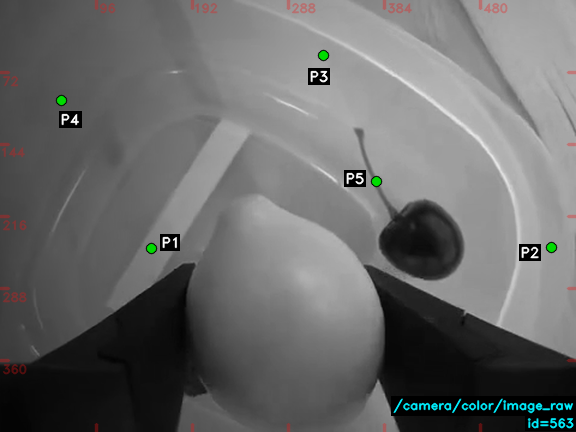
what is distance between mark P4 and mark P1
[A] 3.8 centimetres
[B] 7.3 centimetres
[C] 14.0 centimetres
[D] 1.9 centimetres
B
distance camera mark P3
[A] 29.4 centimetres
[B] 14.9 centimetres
B
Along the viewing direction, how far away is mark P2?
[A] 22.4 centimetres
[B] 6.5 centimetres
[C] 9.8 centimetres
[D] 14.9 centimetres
D
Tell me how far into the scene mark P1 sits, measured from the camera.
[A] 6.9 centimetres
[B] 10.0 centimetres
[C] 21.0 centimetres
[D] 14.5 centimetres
D
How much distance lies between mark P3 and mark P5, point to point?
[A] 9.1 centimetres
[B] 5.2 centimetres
B
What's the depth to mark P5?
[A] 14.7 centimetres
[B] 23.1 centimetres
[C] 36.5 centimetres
A
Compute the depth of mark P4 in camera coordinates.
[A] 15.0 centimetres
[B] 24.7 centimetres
A
